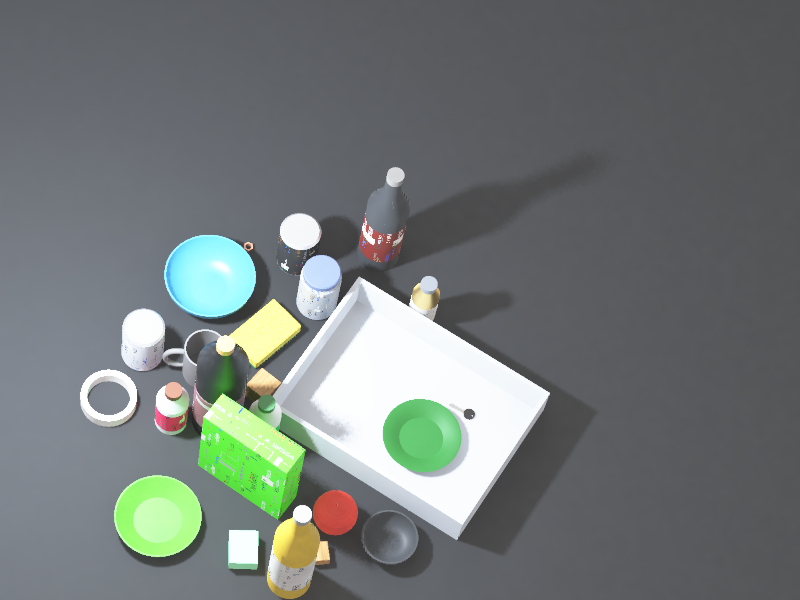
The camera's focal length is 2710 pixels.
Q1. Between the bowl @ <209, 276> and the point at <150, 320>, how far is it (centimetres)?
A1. 21 centimetres

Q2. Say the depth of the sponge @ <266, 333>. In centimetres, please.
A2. 482 centimetres

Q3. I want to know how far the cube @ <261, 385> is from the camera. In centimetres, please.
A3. 476 centimetres

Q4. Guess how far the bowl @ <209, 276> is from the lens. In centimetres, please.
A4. 489 centimetres

